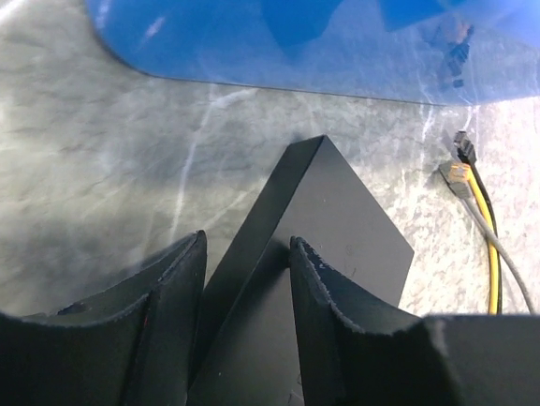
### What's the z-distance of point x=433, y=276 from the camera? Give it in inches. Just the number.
11

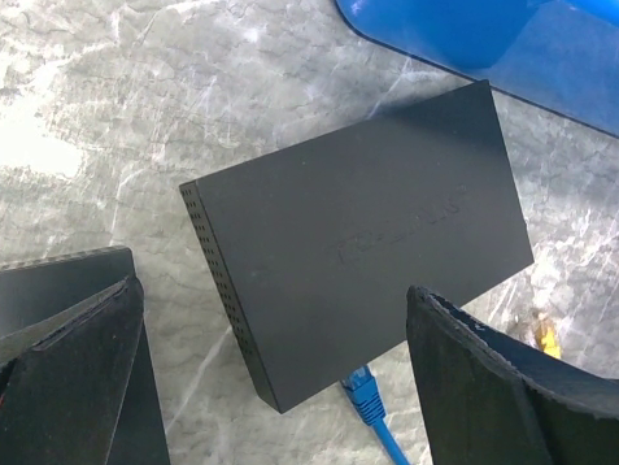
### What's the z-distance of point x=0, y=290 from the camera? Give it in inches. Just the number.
6

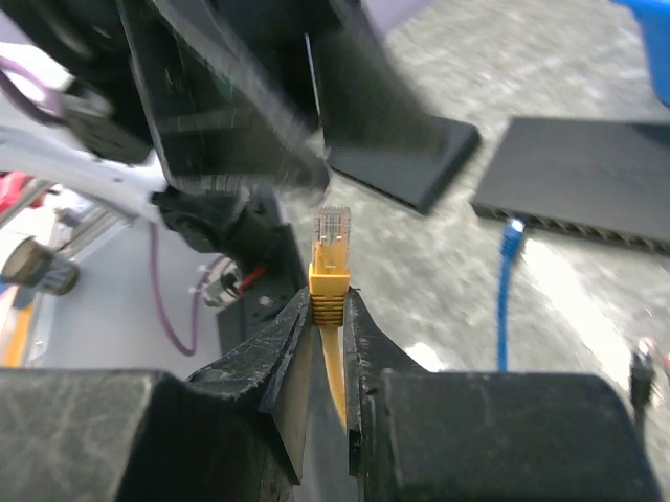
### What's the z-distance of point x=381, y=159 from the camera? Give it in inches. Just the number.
18

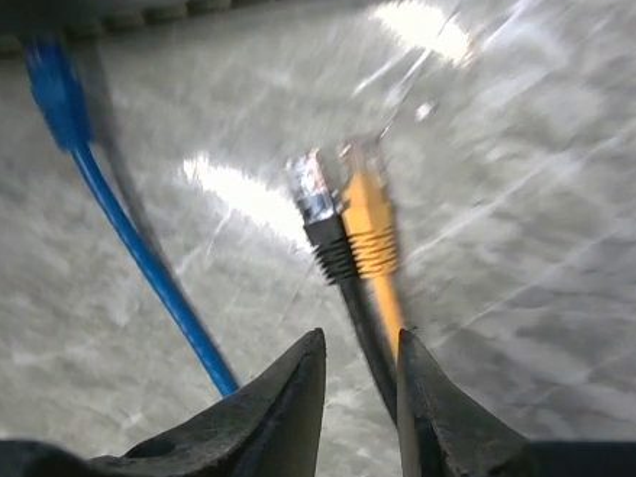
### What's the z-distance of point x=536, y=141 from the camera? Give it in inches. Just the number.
7

